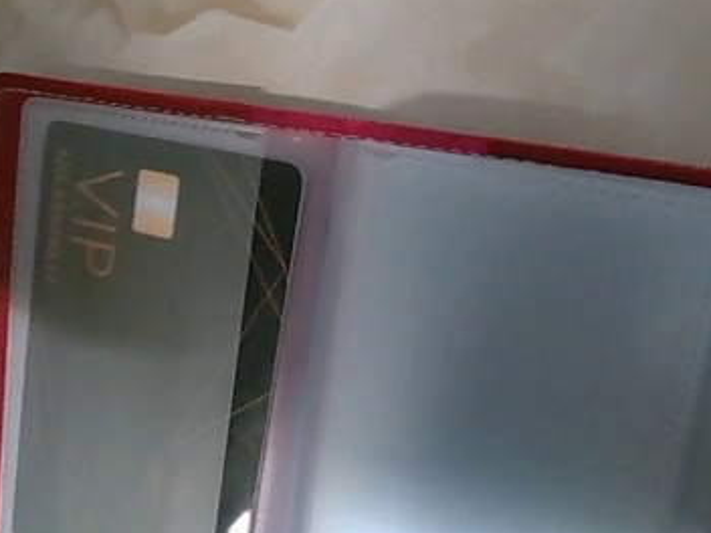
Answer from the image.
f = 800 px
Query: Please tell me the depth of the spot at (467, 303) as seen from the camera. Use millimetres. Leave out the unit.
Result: 114
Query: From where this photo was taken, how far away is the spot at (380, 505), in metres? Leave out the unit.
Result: 0.122
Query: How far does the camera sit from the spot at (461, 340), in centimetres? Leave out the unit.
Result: 11.5
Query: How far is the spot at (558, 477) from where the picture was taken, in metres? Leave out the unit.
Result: 0.111
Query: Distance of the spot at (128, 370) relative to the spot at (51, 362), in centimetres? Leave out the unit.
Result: 1.8
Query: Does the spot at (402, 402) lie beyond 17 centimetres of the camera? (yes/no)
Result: No.
